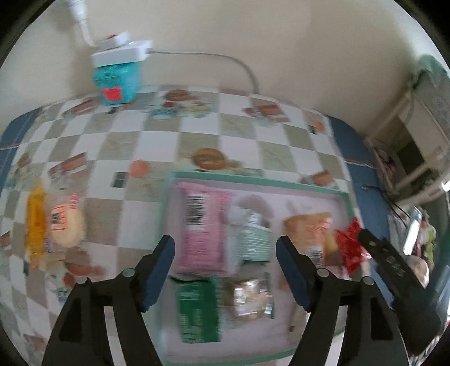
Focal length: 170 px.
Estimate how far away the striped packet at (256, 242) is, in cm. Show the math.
True span ~ 5.1 cm
Opposite edges: (256, 261), (257, 212)
Apparent span = sqrt((257 - 256)**2 + (261 - 212)**2) = 49 px
Depth = focal length * true span / apparent span = 170 * 5.1 / 49 = 17.7 cm
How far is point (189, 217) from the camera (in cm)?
17.7
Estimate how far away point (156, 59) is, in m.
0.26
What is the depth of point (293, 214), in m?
0.24
